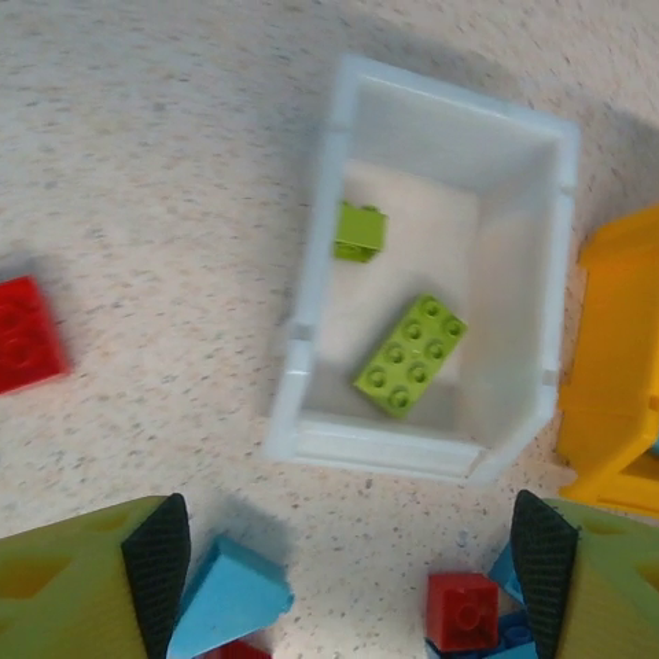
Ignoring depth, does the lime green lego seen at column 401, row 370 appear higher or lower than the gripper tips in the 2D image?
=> higher
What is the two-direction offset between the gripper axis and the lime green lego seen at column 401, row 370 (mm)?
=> 25mm to the right / 74mm down
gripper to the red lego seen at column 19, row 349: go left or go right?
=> left
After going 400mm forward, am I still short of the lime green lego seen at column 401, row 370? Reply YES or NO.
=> NO
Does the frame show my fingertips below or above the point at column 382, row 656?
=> above
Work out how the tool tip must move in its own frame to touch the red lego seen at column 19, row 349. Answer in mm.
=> 149mm to the left / 43mm down / 137mm forward
